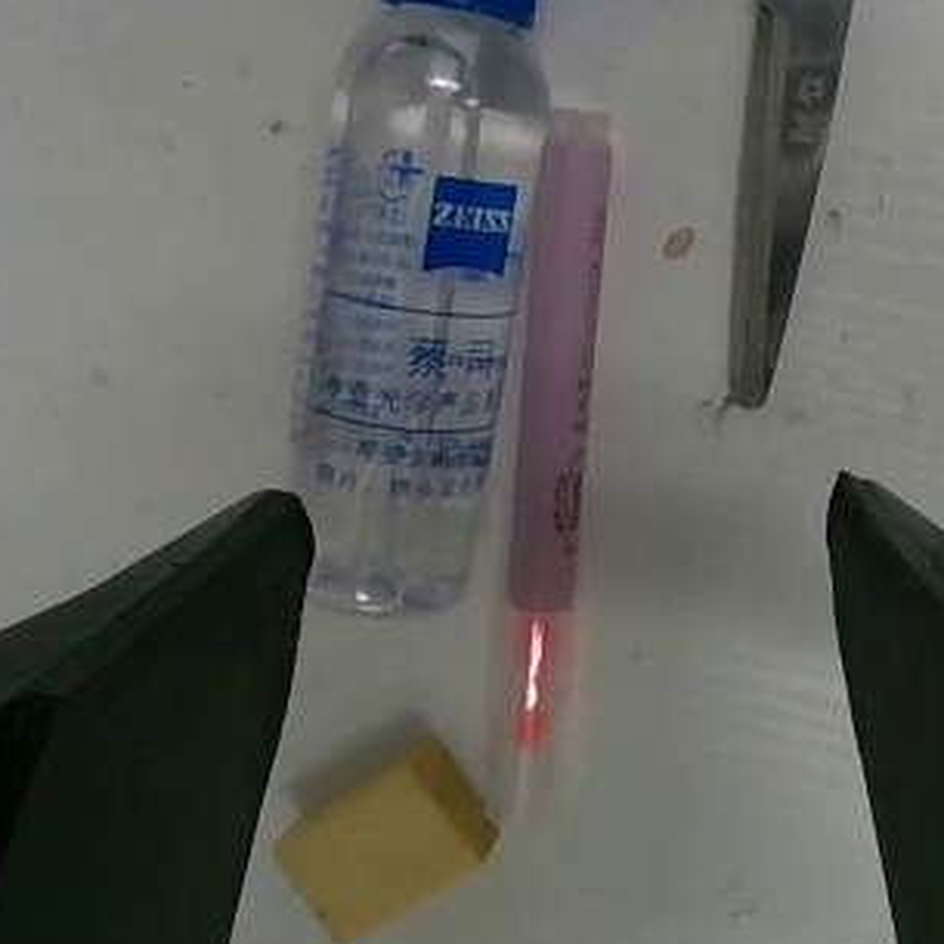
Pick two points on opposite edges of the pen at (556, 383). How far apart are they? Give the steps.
Physical size ≈ 12.2 cm
Opposite edges: (522, 813), (579, 113)
Apparent size = √((579 - 522)² + (813 - 113)²) = 702 px
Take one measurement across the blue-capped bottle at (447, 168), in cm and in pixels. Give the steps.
Physical size ≈ 2.9 cm
Opposite edges: (337, 155), (534, 179)
Apparent size = √((534 - 337)² + (179 - 155)²) = 198 px
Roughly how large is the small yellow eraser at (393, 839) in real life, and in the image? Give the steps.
Physical size ≈ 3.6 cm
Opposite edges: (303, 896), (471, 791)
Apparent size = √((471 - 303)² + (896 - 791)²) = 198 px
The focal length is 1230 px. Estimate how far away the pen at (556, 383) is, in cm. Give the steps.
Distance = focal length × physical size / apparent size = 1230 × 12.2 / 702 = 21.4 cm
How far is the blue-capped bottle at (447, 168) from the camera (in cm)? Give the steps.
Distance = focal length × physical size / apparent size = 1230 × 2.9 / 198 = 18.0 cm
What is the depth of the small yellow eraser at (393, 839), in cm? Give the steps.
Distance = focal length × physical size / apparent size = 1230 × 3.6 / 198 = 22.4 cm
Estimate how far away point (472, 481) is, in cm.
19.2
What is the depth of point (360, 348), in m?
0.178
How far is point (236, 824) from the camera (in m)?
0.120
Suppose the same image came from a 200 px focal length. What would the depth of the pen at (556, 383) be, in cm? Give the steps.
Distance = focal length × physical size / apparent size = 200 × 12.2 / 702 = 3.5 cm
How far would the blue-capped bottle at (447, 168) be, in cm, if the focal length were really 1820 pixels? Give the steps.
Distance = focal length × physical size / apparent size = 1820 × 2.9 / 198 = 26.7 cm
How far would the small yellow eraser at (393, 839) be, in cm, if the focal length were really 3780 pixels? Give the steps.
Distance = focal length × physical size / apparent size = 3780 × 3.6 / 198 = 68.7 cm
